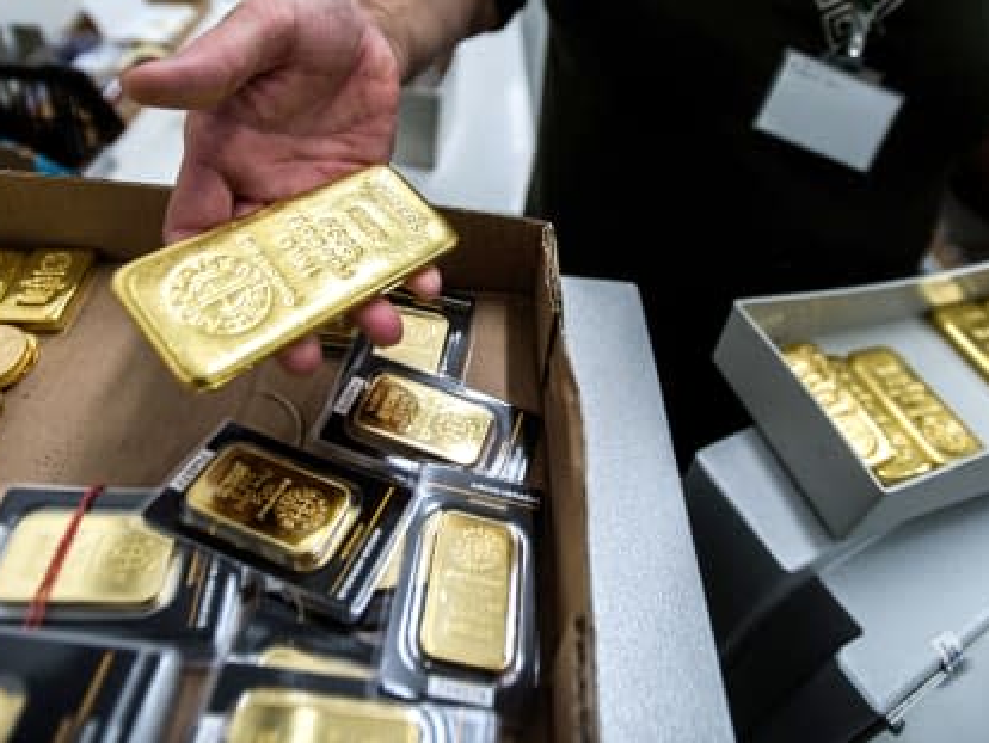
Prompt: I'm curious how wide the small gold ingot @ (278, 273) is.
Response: 5.0 centimetres

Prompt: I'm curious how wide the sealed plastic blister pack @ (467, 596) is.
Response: 4.7 centimetres

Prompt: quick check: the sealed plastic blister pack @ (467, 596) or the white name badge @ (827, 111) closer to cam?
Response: the sealed plastic blister pack

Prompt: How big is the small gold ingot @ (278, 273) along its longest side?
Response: 11.9 centimetres

